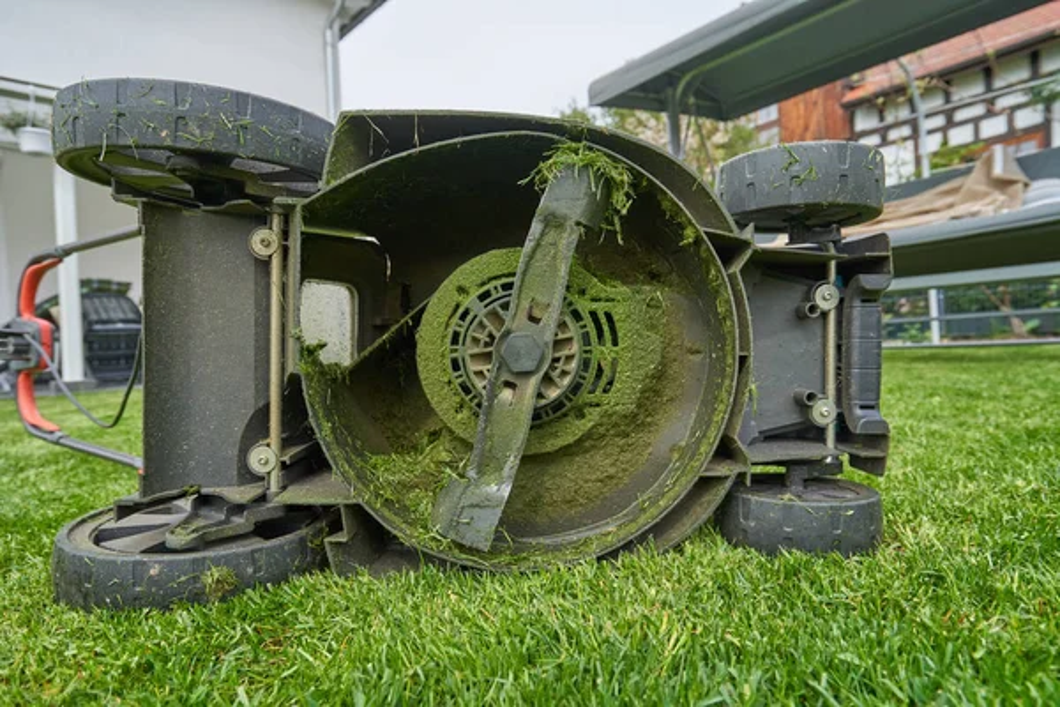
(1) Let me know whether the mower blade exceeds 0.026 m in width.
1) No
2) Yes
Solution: 2) Yes
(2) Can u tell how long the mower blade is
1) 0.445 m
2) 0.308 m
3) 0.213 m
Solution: 2) 0.308 m
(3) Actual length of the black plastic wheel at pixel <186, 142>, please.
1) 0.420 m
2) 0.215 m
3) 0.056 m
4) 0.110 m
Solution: 2) 0.215 m
